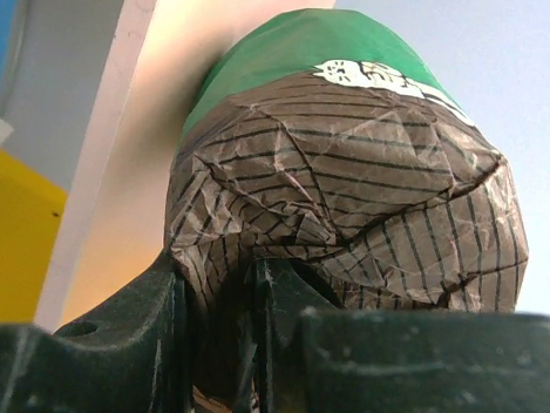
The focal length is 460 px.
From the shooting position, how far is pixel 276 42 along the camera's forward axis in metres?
0.146

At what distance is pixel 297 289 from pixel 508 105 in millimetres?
399

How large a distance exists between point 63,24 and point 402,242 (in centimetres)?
49.3

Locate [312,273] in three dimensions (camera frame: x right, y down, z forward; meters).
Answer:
(0.009, 0.016, 0.109)

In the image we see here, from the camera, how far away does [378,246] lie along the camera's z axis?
0.106 metres

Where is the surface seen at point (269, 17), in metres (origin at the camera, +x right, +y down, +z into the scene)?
(-0.003, -0.092, 0.220)

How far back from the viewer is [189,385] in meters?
0.106

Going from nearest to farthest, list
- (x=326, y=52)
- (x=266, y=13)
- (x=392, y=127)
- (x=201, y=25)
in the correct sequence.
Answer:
1. (x=392, y=127)
2. (x=326, y=52)
3. (x=201, y=25)
4. (x=266, y=13)

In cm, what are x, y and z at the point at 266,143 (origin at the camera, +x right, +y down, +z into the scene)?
(-0.2, -1.4, 10.1)

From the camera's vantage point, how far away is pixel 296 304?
0.292 feet

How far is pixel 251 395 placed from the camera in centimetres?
11.9

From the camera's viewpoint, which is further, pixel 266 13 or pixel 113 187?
pixel 266 13

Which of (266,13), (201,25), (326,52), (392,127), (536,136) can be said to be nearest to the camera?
(392,127)

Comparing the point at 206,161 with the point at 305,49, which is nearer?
the point at 206,161

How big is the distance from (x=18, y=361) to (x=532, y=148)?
1.545ft

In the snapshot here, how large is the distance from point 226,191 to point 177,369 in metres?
0.039

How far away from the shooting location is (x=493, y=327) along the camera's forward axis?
36mm

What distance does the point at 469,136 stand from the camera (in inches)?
4.30

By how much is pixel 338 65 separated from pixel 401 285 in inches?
2.33

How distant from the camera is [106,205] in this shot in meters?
0.176

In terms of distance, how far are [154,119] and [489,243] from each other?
4.81 inches

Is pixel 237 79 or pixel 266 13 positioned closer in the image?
pixel 237 79

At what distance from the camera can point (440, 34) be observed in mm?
423
